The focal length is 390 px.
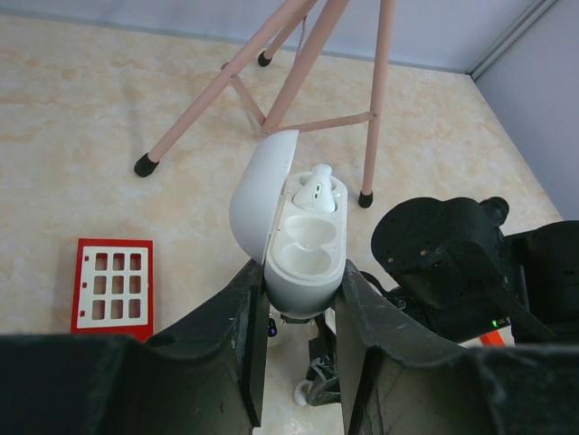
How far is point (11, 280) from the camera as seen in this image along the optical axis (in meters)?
0.35

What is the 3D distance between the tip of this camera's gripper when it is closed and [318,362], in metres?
0.18

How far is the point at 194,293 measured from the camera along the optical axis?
1.334 ft

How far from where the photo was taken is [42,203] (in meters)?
0.39

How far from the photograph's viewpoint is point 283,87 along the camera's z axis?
0.46 m

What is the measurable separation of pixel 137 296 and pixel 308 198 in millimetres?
270

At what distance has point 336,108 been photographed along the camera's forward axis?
0.65 metres

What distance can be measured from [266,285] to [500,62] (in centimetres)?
102.4

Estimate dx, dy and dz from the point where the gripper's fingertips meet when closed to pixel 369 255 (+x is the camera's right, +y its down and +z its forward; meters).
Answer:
(0.104, 0.031, 0.376)

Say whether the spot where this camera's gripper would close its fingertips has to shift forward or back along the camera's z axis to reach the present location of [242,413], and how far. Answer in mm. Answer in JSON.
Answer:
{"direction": "back", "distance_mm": 68}

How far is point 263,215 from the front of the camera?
0.11 meters

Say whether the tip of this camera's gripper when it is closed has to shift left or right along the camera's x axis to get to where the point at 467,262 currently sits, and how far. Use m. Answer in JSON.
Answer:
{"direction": "right", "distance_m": 0.102}

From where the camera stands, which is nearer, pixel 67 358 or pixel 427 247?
pixel 67 358

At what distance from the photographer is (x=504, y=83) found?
911mm

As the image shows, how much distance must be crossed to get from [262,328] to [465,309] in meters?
0.20

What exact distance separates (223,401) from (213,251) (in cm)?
38.1

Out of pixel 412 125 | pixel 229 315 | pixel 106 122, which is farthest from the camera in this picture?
pixel 412 125

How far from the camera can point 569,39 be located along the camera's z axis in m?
0.78

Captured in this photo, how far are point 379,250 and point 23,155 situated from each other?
374 mm

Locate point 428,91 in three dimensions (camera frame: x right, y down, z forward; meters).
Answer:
(0.290, -0.261, 0.804)

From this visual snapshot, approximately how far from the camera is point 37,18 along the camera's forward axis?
1.658ft

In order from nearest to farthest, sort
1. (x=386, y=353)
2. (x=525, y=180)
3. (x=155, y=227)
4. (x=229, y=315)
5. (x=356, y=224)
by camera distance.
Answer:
1. (x=386, y=353)
2. (x=229, y=315)
3. (x=155, y=227)
4. (x=356, y=224)
5. (x=525, y=180)

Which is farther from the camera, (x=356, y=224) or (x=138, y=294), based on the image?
(x=356, y=224)

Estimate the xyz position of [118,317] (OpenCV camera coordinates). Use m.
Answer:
(-0.146, 0.086, 0.338)

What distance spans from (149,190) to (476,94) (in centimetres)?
78.0

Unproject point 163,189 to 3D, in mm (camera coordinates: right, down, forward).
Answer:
(-144, -31, 449)

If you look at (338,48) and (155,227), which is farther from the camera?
(338,48)
